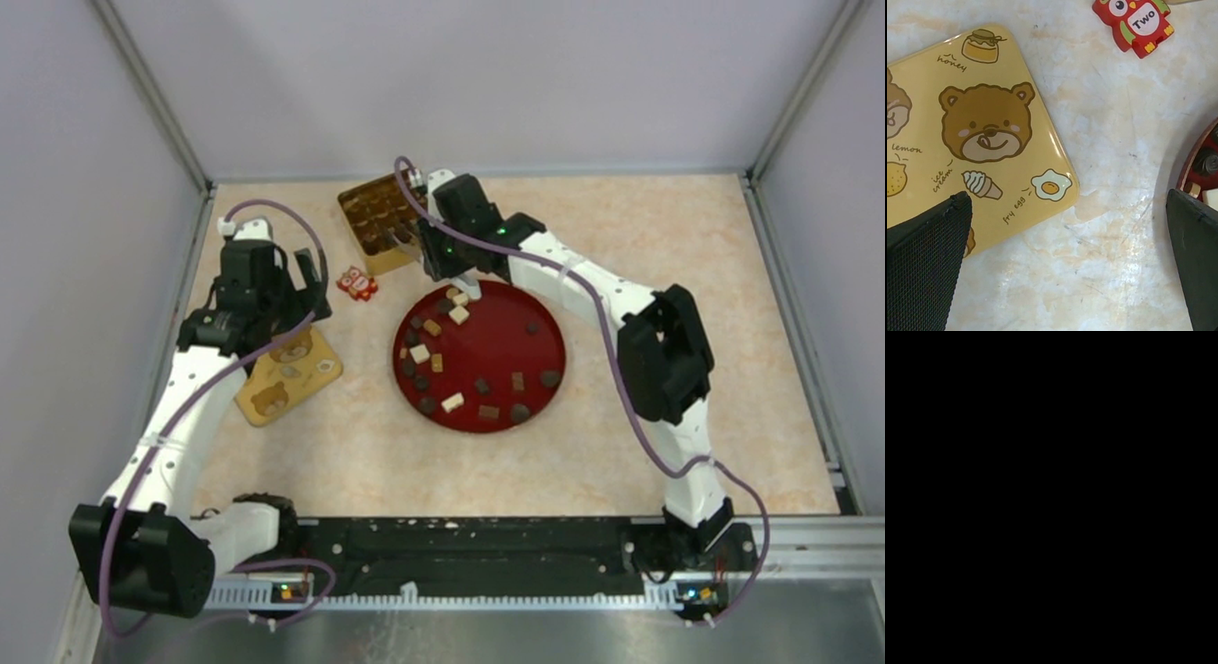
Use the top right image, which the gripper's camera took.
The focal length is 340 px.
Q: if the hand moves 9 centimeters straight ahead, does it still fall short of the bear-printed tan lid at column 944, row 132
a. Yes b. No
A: a. Yes
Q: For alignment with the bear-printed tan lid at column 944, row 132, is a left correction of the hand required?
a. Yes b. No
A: a. Yes
